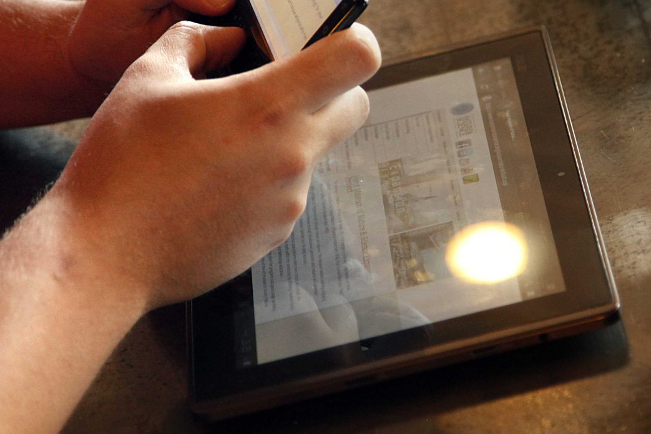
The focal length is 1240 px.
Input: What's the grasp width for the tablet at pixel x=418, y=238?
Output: Something like 106 millimetres.
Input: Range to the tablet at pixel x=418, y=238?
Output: It's about 510 millimetres away.
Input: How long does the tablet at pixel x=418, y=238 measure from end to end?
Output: 194 millimetres end to end.
